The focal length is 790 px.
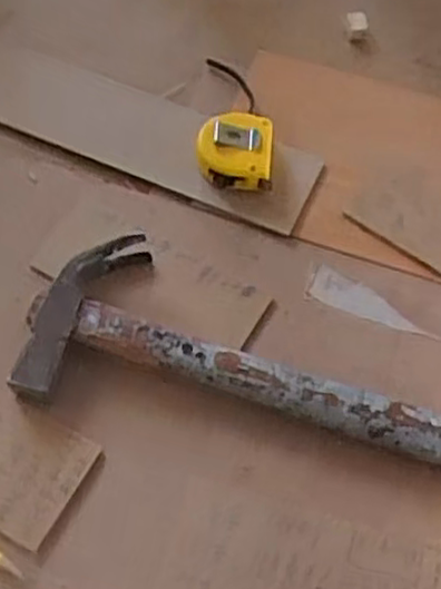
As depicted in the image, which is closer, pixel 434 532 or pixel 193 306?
pixel 434 532

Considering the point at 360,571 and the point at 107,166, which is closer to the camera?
the point at 360,571

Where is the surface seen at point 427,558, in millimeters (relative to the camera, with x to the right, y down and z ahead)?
(122, 156, 460)

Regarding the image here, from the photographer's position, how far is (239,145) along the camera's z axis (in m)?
0.562

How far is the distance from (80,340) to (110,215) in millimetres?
104

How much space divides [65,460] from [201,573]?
10.7 centimetres

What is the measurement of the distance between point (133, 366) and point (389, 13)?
0.374 m

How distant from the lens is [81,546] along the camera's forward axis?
452mm

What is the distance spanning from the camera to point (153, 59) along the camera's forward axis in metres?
0.603

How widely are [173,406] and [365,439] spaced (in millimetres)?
120

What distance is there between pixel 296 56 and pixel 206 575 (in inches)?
15.96

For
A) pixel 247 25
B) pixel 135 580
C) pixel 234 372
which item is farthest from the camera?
pixel 247 25

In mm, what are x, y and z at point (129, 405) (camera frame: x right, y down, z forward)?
(-56, 69, 487)

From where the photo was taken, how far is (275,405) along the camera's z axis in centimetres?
48.7

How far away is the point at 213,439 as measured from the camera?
484mm

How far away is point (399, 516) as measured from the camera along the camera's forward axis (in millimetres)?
470

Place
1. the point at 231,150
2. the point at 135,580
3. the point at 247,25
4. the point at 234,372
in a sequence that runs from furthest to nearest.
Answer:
the point at 247,25
the point at 231,150
the point at 234,372
the point at 135,580

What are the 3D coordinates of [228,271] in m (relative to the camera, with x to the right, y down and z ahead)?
(0.006, -0.016, 0.541)

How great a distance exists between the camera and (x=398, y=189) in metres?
0.584

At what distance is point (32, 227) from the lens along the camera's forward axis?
1.803 feet

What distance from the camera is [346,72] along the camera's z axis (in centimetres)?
64.5

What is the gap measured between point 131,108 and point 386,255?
211 millimetres

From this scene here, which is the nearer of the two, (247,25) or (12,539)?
(12,539)
